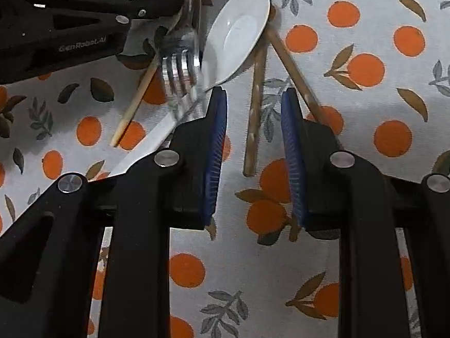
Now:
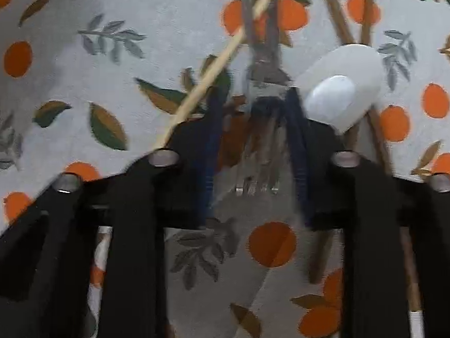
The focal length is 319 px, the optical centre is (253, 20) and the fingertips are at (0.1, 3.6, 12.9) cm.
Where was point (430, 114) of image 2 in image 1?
[338, 26]
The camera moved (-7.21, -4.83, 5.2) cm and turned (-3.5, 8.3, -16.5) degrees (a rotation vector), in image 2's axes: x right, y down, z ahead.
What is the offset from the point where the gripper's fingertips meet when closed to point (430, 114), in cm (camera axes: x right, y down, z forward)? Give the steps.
Same point in image 1: (338, 26)
Lens distortion: too large to triangulate
Depth by eye ≈ 14.7 cm
Right of the camera ≈ 9.5 cm
Down from the camera ≈ 5.1 cm
Offset = (right, down, depth) - fingertips = (9.5, 5.1, 14.7) - (0.1, 3.6, 12.9) = (9.4, 1.5, 1.8) cm
If I closed now, would that point be between the fingertips? no
